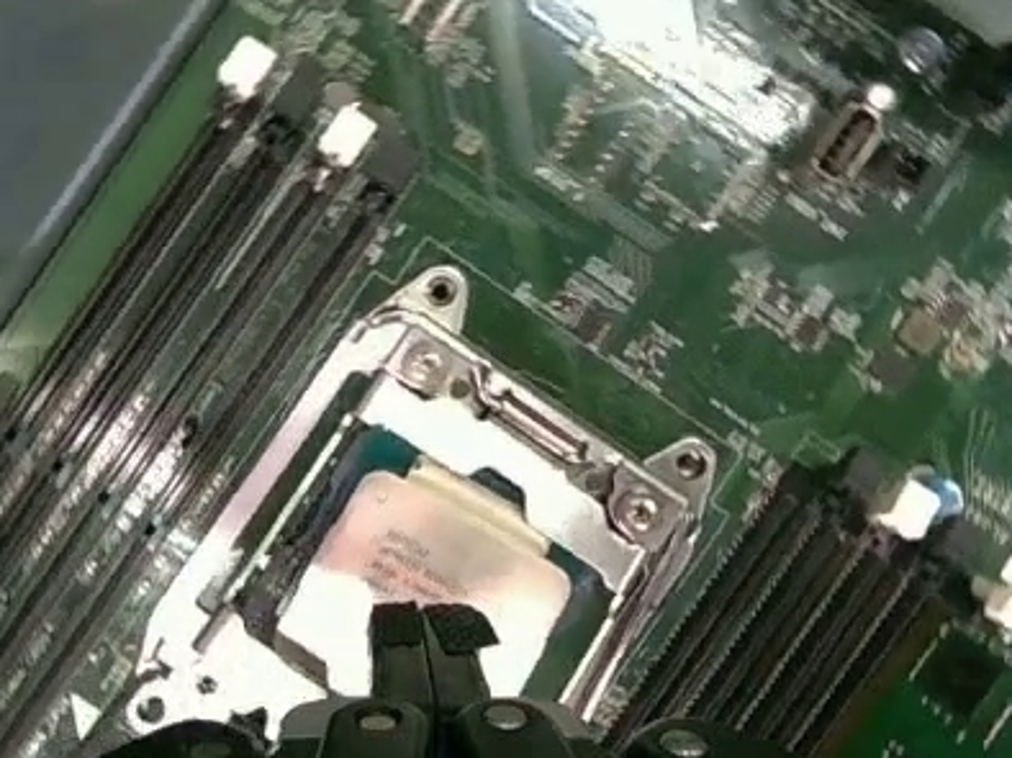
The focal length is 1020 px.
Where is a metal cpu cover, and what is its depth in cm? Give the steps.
Pixel: (422, 479)
Edge pixels: (252, 470), (595, 705)
Apparent size = √((595 − 252)² + (705 − 470)²) = 416 px
True size ≈ 7.6 cm
Depth = focal length × true size ÷ apparent size = 1020 × 7.6 ÷ 416 = 18.6 cm
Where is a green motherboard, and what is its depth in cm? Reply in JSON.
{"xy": [946, 304], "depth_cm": 18.7}
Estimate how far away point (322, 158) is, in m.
0.178
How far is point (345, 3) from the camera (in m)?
0.188
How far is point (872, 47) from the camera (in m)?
0.188
